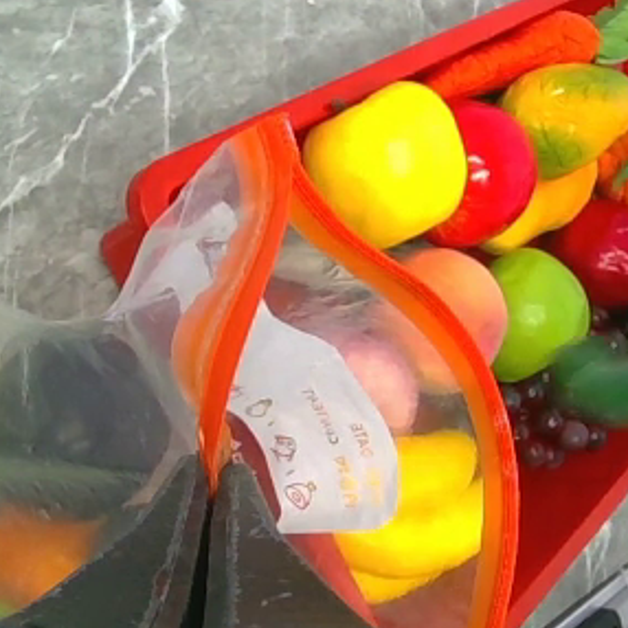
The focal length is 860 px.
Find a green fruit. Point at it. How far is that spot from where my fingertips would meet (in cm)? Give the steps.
Where the fingertips would meet: at (219, 479), depth ≈ 14.9 cm
Green fruit: at (547, 304), depth ≈ 50.2 cm
Ahead = object depth - fingertip depth = 50.2 - 14.9 = 35.3 cm
Right of the fingertips ≈ 17.8 cm
Down from the fingertips ≈ -6.0 cm
Total distance = sqrt(ahead^2 + right^2 + down^2) = sqrt(35.3^2 + 17.8^2 + (-6.0)^2) = 40.0 cm
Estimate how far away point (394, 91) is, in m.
0.410
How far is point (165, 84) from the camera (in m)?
0.450
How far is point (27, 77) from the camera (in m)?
0.404
